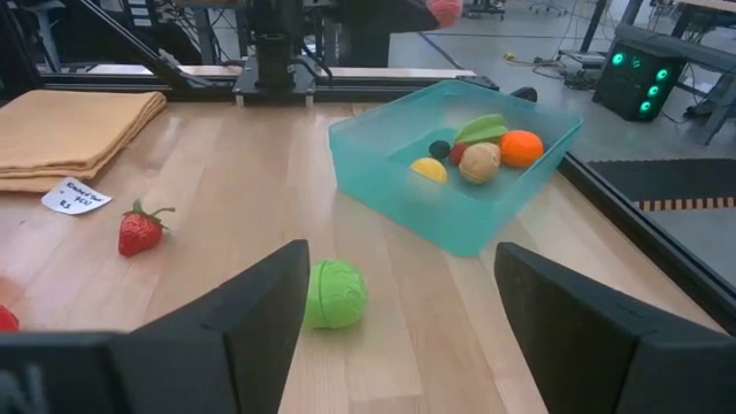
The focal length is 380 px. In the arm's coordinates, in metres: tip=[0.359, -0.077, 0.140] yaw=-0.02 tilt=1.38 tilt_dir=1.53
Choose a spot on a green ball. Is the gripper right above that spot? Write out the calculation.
Green ball: at (335, 292)
Going straight down, the gripper lands: below the picture
Error right in the picture ≈ -0.025 m
Error up in the picture ≈ 0.100 m
Picture right, in the arm's axes = (cos(yaw), sin(yaw)) = (cos(-0.02), sin(-0.02)) = (1.000, -0.020)
Picture up, in the arm's axes = (-sin(yaw), cos(yaw)) = (0.020, 1.000)
Move = error right × picture right + error up × picture up = -0.025 × (1.000, -0.020) + 0.100 × (0.020, 1.000) = (-0.023, 0.101) m
New position = tip + move = (0.359, -0.077) + (-0.023, 0.101) = (0.336, 0.024) m
Distance to move = √((-0.023)² + 0.101²) = 0.104 m
Lined up (within 0.02 m)? 0.104 ≥ 0.02, so no
